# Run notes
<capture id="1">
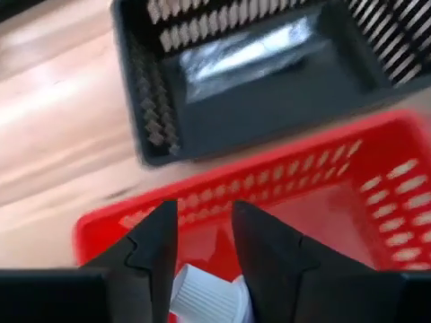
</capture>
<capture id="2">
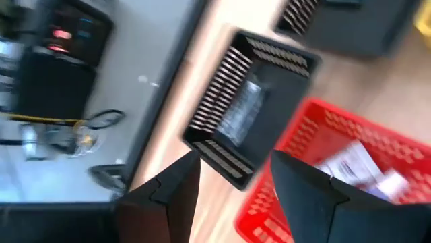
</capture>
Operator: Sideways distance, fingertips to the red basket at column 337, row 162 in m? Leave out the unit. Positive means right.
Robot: 0.112
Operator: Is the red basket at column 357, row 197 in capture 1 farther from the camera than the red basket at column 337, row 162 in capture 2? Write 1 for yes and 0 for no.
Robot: 0
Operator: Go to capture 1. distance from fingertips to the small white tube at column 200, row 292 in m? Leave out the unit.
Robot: 0.030
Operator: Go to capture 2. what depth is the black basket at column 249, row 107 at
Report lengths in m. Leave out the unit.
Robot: 0.287
